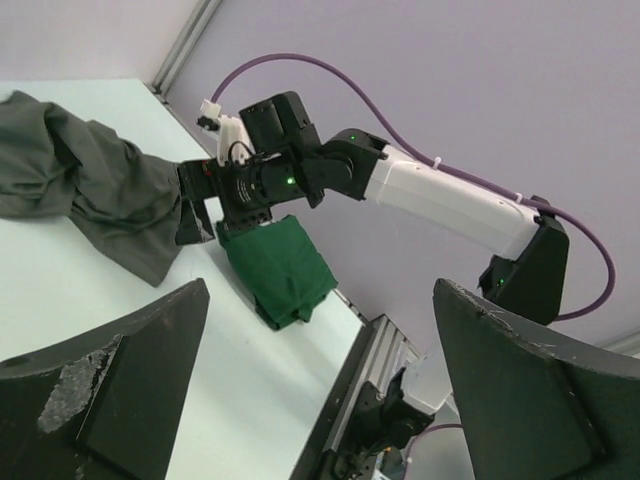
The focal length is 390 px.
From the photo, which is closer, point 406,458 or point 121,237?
point 121,237

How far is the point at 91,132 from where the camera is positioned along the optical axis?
0.518 m

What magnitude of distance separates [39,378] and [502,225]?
0.410 meters

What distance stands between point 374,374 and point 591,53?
2.155ft

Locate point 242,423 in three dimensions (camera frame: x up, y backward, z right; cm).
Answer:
(-24.2, -52.1, -10.9)

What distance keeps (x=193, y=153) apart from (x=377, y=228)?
412 mm

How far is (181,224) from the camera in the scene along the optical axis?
51.8cm

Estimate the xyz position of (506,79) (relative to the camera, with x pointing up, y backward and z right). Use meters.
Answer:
(0.276, -0.654, 0.309)

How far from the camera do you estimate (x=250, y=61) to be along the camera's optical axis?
74.7 cm

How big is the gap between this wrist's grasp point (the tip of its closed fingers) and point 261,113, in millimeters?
327

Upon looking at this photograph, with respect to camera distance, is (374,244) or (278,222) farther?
(374,244)

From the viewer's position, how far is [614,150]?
0.638 metres

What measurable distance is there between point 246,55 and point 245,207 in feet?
1.485

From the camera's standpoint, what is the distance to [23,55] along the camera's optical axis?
1.868 ft

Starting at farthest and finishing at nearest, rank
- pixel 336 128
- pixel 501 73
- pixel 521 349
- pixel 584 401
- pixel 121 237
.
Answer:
pixel 336 128 > pixel 501 73 > pixel 121 237 > pixel 521 349 > pixel 584 401

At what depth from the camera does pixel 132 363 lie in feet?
0.303

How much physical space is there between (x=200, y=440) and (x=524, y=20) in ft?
2.533

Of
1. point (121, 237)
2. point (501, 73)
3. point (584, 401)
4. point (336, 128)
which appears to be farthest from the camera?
point (336, 128)

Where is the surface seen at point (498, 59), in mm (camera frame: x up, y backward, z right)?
(307, -648, 293)

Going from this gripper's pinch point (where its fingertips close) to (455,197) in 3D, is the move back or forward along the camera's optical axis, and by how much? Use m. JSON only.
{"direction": "forward", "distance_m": 0.254}

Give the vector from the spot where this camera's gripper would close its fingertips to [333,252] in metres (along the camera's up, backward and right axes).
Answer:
(-0.004, -0.748, 0.025)

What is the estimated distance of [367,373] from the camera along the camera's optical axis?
2.463 ft

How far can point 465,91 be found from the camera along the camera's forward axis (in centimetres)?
68.3

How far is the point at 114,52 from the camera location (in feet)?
2.296

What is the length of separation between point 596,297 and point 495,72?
0.460m

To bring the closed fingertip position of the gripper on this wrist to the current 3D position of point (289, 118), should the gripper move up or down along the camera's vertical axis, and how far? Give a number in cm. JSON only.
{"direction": "up", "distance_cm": 15.5}
